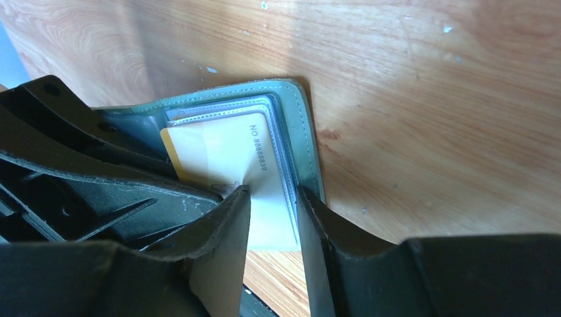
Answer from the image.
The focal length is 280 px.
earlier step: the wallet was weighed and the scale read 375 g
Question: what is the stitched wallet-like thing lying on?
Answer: a wooden surface

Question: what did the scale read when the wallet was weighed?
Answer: the scale read 375 g.

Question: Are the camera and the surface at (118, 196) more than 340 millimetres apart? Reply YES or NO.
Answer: NO.

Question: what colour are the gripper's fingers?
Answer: black

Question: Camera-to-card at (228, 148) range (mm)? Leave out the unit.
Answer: 139

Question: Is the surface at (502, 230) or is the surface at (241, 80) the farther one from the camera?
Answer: surface at (241, 80)

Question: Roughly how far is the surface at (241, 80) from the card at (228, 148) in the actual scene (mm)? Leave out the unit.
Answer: 36

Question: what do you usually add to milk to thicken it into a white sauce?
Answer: a roux of butter and flour

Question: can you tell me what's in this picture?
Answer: a dark two-fingered gripper is reaching down to an open wallet-like holder with a pale card in it, lying on a wooden surface.

